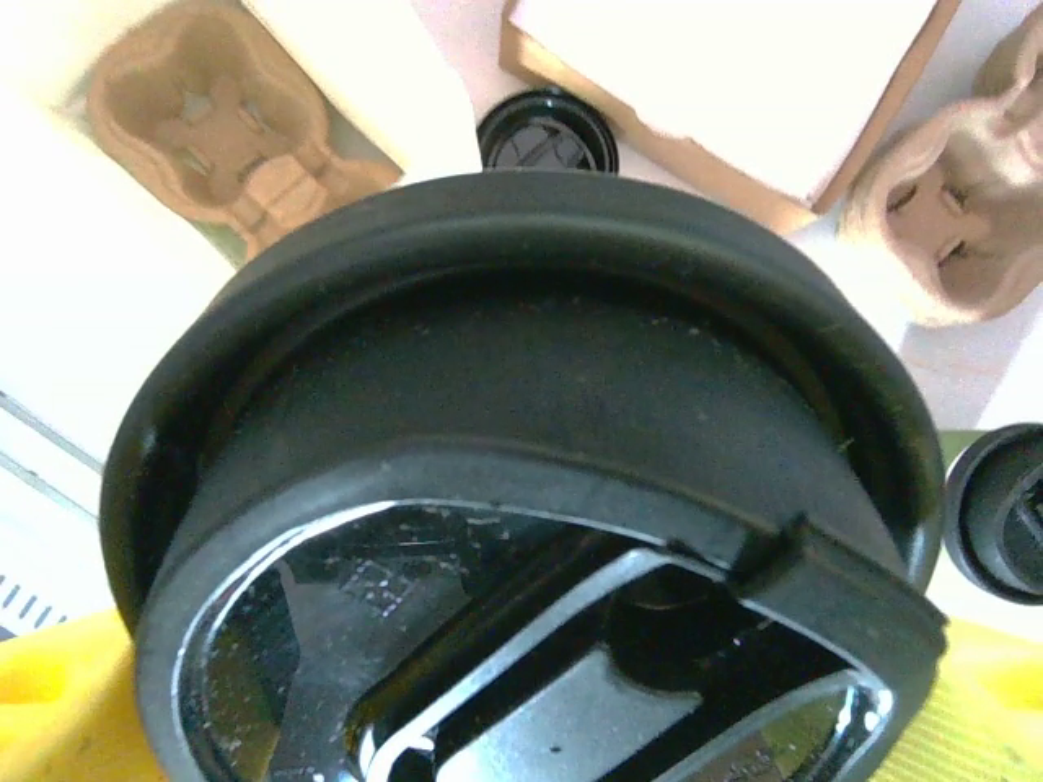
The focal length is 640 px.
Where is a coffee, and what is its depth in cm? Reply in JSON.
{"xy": [522, 326], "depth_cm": 5.9}
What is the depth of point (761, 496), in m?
0.053
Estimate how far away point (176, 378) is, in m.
0.063
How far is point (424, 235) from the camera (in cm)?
5.9
